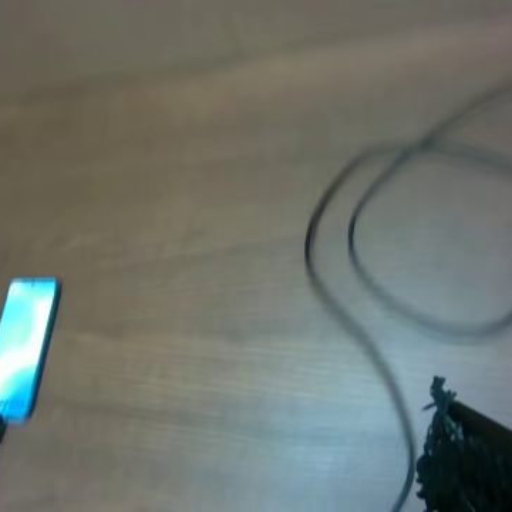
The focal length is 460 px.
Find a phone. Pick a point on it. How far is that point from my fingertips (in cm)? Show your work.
Where the fingertips would meet: at (208, 423), depth ≈ 9.5 cm
Phone: at (32, 303), depth ≈ 55.2 cm
Ahead = object depth - fingertip depth = 55.2 - 9.5 = 45.7 cm
Right of the fingertips ≈ -21.2 cm
Down from the fingertips ≈ 2.5 cm
Straight-line distance = √(ahead² + right² + down²) = √(45.7² + (-21.2)² + 2.5²) = 50.4 cm
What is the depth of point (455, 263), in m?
0.42
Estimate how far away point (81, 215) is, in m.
0.59
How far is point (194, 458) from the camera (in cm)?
42.5
